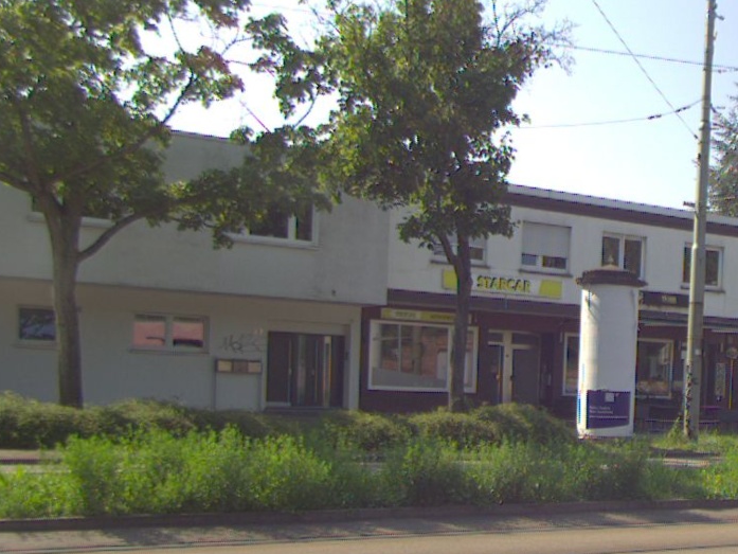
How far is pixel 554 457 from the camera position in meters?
12.7

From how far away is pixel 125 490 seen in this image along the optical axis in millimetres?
10203

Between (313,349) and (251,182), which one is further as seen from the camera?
(313,349)

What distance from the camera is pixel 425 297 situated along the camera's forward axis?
105ft

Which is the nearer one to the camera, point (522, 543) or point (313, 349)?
point (522, 543)

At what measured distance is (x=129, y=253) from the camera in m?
27.4

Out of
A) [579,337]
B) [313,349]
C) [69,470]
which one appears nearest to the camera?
[69,470]

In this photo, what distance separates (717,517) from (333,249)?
19201 millimetres

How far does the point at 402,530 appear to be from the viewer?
9787 millimetres

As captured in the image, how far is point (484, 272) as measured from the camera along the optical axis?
30.9m

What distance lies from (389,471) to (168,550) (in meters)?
3.25

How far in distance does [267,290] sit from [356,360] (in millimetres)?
3321

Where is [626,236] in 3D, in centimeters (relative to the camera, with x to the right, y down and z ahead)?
(943, -150, 3787)

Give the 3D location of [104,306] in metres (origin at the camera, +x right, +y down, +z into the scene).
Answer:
(-6.65, 0.84, 28.97)

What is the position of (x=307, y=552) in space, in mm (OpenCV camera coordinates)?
(-490, 2121, 8437)

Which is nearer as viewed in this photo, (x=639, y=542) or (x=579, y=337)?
(x=639, y=542)

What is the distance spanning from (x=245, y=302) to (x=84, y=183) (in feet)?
29.5

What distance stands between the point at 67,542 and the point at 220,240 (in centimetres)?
1964

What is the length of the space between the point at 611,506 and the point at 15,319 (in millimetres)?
20622

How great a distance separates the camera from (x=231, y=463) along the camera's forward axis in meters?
10.4

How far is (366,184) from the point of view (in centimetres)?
2434

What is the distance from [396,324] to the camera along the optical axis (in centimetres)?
3874

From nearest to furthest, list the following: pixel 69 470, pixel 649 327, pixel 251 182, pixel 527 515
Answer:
pixel 69 470, pixel 527 515, pixel 251 182, pixel 649 327
